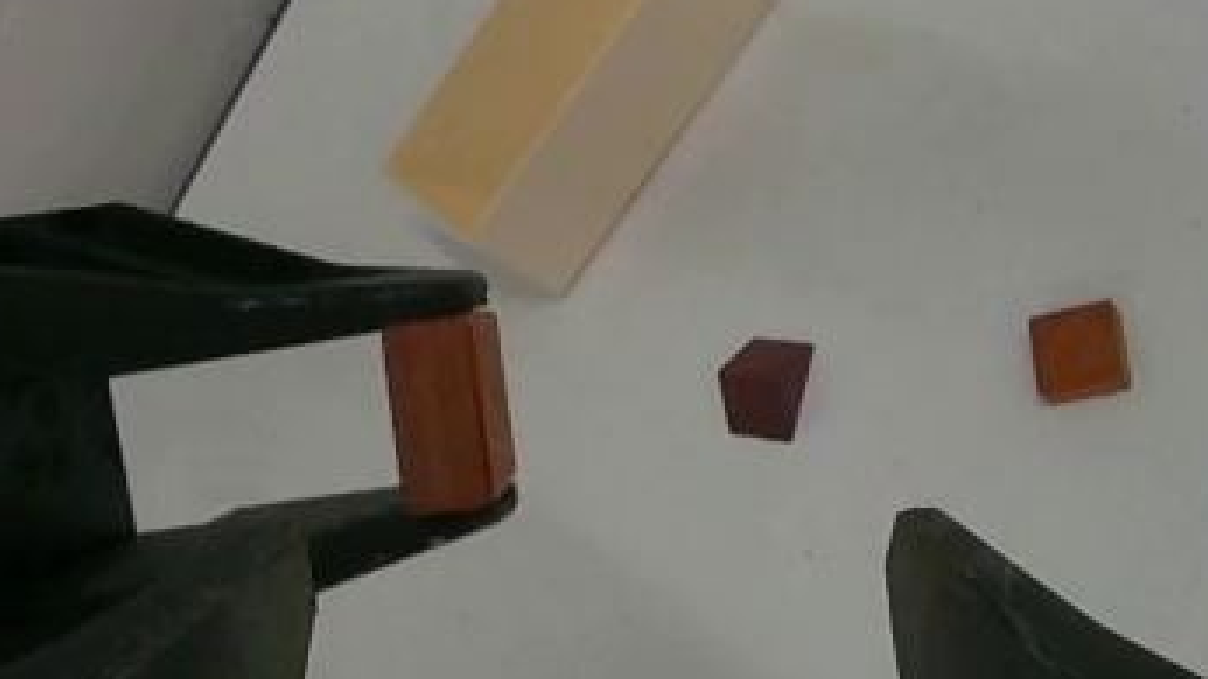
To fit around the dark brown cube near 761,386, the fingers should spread 34 mm.
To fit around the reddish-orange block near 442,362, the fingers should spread 18 mm.
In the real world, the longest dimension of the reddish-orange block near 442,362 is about 31 mm.
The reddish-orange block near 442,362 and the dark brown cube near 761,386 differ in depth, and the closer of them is the reddish-orange block.
